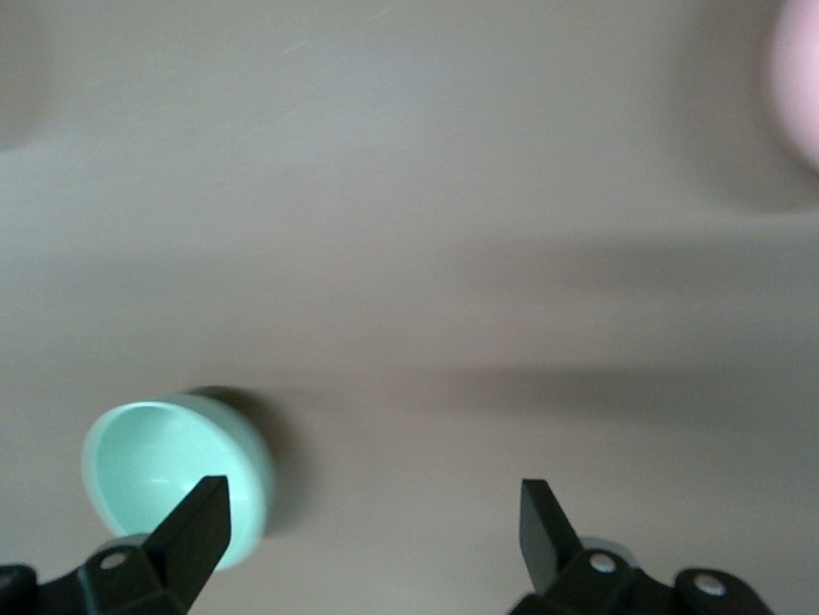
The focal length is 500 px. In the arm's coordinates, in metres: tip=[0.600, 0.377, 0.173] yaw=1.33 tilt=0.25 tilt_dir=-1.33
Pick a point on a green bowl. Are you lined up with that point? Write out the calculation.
Green bowl: at (149, 451)
Going straight down, the gripper lands at: (453, 339)
Error right in the image: about -0.236 m
Error up in the image: about -0.099 m
Image right, in the arm's axes = (cos(yaw), sin(yaw)) = (cos(1.33), sin(1.33)) = (0.238, 0.971)
Image up, in the arm's axes = (-sin(yaw), cos(yaw)) = (-0.971, 0.238)
Move = error right * image right + error up * image up = -0.236 * (0.238, 0.971) + (-0.099) * (-0.971, 0.238) = (0.040, -0.253) m
New position = tip + move = (0.600, 0.377) + (0.040, -0.253) = (0.640, 0.124) m
Length of the move = sqrt(0.040^2 + (-0.253)^2) = 0.256 m
Lined up (within 0.02 m)? 0.256 >= 0.02, so no
